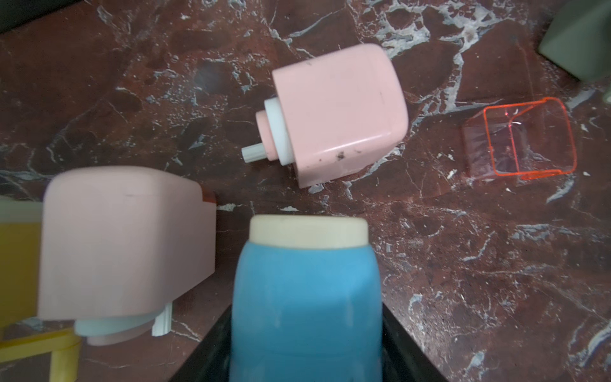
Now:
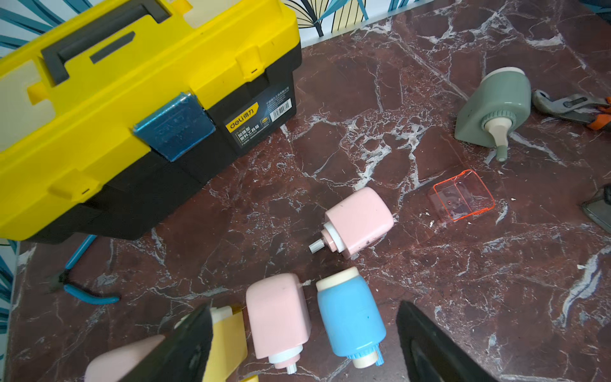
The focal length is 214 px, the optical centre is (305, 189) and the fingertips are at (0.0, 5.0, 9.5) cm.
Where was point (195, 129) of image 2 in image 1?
out of view
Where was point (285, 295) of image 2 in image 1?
[126, 210]
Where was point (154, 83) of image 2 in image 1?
out of view
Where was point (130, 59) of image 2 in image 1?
out of view
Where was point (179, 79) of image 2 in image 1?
out of view
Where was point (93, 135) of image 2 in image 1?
out of view
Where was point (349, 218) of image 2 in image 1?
[319, 96]
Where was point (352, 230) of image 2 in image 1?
[317, 126]
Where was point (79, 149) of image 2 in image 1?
out of view
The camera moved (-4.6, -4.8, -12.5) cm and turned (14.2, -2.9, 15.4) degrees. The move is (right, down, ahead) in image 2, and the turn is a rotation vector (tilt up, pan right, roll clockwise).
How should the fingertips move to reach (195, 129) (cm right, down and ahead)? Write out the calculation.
Match in image 1: out of view, so can't triangulate
Estimated depth ≈ 24.5 cm
Right of the camera ≈ -12.5 cm
Down from the camera ≈ -6.4 cm
Offset = (right, down, depth) - fingertips = (-12.5, -6.4, 24.5) - (0.0, 5.0, 9.5) = (-12.5, -11.4, 15.0) cm
Between the fingers? no
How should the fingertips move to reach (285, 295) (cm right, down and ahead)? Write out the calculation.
Match in image 1: (126, 210)
Lens distortion: small
Without the rotation = (126, 210) rotated by (-14.2, 2.9, -15.4) degrees = (149, 312)
Parallax in x = 149 - 285 = -136 px
Pixels from centre = 149 - 305 = -156 px
Depth = (focal length × move right - pixels from centre × move ahead) / parallax = (214 × (-4.6) - (-156) × (-12.5)) / (-136) = (-984.4 - 1950) / (-136) = -2934.4 / (-136) = 21.6 cm
Right of the camera ≈ -2.0 cm
Down from the camera ≈ 10.0 cm
Offset = (right, down, depth) - fingertips = (-2.0, 10.0, 21.6) - (0.0, 5.0, 9.5) = (-2.0, 5.0, 12.1) cm
Between the fingers? no
